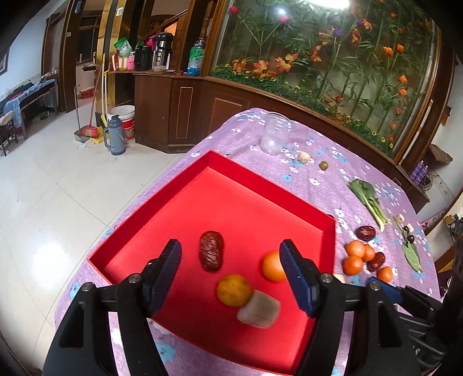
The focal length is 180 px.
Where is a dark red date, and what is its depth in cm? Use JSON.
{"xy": [211, 254], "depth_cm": 17.1}
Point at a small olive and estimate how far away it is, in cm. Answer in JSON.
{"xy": [323, 165], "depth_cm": 42.2}
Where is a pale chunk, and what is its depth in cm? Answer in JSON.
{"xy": [258, 309], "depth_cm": 13.4}
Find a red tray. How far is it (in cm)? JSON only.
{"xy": [289, 202], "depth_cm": 26.7}
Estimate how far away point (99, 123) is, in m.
1.541
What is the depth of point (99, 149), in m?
1.389
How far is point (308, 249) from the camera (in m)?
0.235
